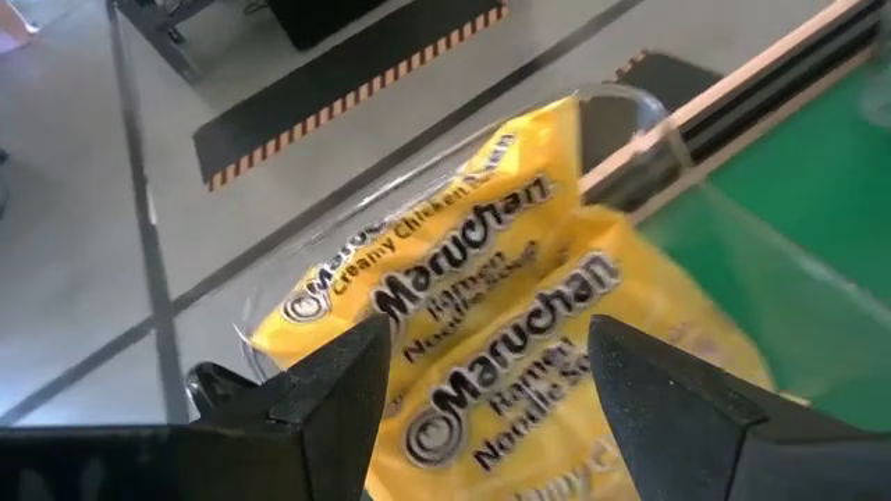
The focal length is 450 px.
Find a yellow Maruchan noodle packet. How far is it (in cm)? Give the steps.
Pixel: (437, 265)
Edge pixels: (404, 210), (498, 314)
Size in the image = sqrt((498 - 404)^2 + (314 - 210)^2) = 140 px
Physical size: about 5.4 cm
Depth = focal length * physical size / size in the image = 450 * 5.4 / 140 = 17.4 cm
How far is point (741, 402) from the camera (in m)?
0.064
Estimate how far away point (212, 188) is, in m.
1.791
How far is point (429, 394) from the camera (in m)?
0.170
